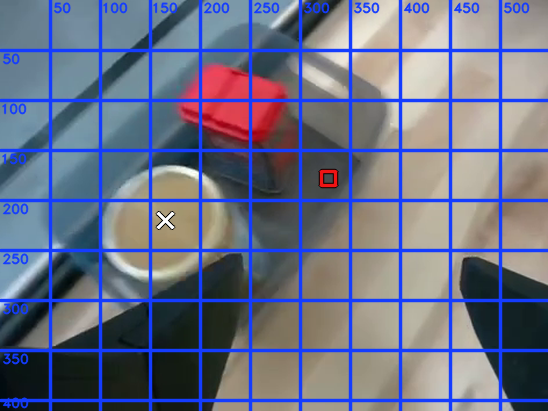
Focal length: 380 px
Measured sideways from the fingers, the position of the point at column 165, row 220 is 9 centimetres left.
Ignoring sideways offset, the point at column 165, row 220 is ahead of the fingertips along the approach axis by 8 centimetres.
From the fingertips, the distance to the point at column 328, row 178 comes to 21 centimetres.
